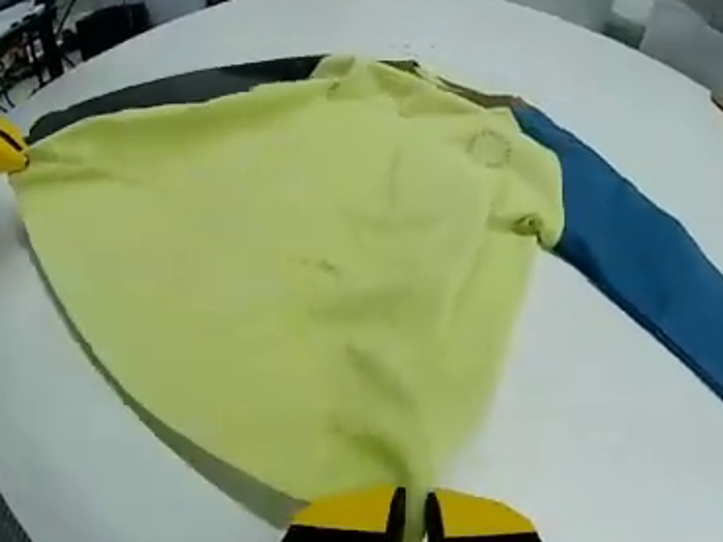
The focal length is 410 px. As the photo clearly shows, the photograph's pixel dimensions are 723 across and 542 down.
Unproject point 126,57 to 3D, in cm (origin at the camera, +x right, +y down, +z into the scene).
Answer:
(-36.1, -32.8, 49.3)

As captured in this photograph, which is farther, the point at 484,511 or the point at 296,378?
the point at 296,378

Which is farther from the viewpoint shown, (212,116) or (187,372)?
(212,116)

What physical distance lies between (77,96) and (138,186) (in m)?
0.32

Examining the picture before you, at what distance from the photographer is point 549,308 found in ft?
0.71

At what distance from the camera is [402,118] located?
1.074 feet

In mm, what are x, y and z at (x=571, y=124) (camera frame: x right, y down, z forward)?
(215, -158, 373)

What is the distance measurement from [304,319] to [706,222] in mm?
372

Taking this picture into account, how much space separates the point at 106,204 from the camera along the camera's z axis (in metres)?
0.24

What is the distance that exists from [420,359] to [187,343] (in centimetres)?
10.9

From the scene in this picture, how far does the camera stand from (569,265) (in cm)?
23.9

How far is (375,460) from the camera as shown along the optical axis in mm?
142

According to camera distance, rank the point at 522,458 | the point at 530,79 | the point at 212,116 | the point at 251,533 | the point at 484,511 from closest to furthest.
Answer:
the point at 484,511
the point at 251,533
the point at 522,458
the point at 212,116
the point at 530,79

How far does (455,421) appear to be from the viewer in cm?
16.9

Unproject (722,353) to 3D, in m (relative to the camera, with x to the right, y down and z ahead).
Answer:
(0.236, 0.050, 0.191)

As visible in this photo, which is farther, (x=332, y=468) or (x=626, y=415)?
(x=626, y=415)

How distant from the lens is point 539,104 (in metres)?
0.40

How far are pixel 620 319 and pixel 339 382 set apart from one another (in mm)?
170

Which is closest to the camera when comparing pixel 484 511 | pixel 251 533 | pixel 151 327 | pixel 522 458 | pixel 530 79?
pixel 484 511

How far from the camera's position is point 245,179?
26.3cm

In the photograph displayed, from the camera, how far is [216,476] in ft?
0.49

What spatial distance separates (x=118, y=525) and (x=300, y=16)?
696 mm

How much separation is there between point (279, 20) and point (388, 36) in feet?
0.63
